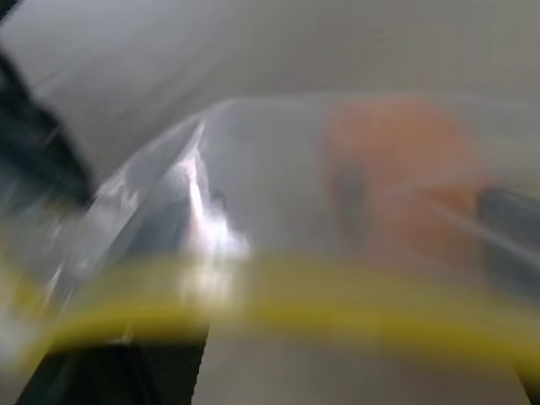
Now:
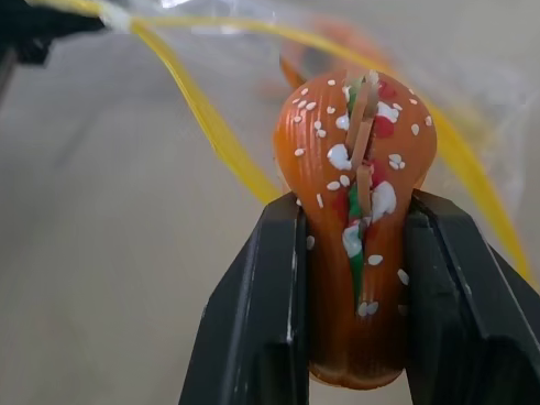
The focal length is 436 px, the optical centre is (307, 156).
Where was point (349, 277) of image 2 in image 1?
moved
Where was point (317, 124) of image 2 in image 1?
moved
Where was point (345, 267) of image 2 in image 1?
moved
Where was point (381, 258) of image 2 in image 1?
moved
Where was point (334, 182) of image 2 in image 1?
moved
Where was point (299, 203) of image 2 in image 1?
on the gripper
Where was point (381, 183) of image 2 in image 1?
moved
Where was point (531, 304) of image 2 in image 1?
on the gripper
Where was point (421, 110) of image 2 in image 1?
moved
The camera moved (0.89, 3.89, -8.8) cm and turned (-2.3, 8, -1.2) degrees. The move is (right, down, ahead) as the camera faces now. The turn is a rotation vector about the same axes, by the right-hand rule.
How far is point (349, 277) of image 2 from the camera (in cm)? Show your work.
Same point in image 1: it moved, so can't triangulate
Estimated depth ~ 6.9 cm
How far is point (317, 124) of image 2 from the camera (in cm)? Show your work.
Same point in image 1: it moved, so can't triangulate
Estimated depth ~ 8.2 cm
